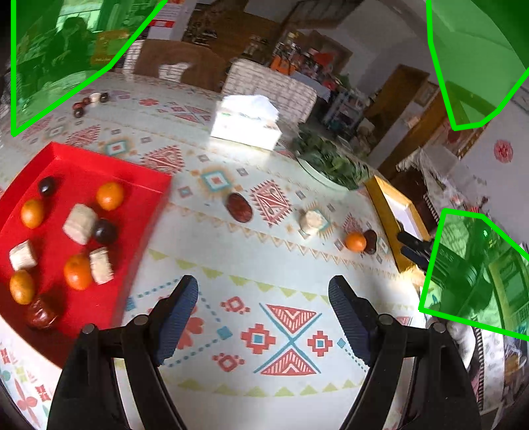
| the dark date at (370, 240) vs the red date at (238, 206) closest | The red date. |
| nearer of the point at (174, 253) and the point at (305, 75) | The point at (174, 253). |
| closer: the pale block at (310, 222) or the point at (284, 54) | The pale block at (310, 222). |
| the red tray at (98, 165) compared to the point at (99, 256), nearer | The point at (99, 256). |
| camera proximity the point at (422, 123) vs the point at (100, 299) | The point at (100, 299). |
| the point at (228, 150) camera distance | 36.6 centimetres. |
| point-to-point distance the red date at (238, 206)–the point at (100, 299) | 19.6 centimetres. |
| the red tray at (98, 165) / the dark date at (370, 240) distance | 45.8 centimetres. |
